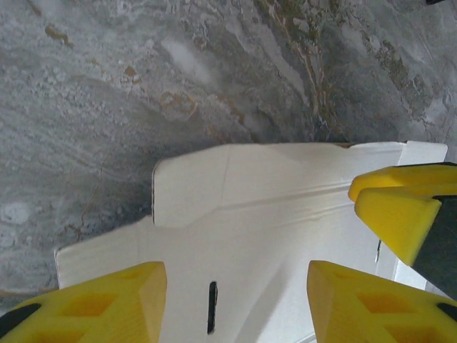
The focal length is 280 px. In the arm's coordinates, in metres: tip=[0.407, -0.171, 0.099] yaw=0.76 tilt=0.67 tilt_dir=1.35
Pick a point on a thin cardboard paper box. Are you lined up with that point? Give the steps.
Thin cardboard paper box: at (245, 214)
Spot straight below the gripper: (168, 229)
Offset right in the image ≈ 0.054 m
Offset up in the image ≈ 0.000 m
Image right, in the arm's axes = (cos(yaw), sin(yaw)) = (cos(0.76), sin(0.76)) = (0.725, 0.689)
Image up, in the arm's axes = (-sin(yaw), cos(yaw)) = (-0.689, 0.725)
Move = offset right * image right + offset up * image up = 0.054 * (0.725, 0.689) + 0.000 * (-0.689, 0.725) = (0.039, 0.037) m
Goal = tip + move = (0.407, -0.171) + (0.039, 0.037) = (0.446, -0.134) m
Distance to move = sqrt(0.039^2 + 0.037^2) = 0.054 m
Lined up (within 0.02 m)? 0.054 >= 0.02, so no
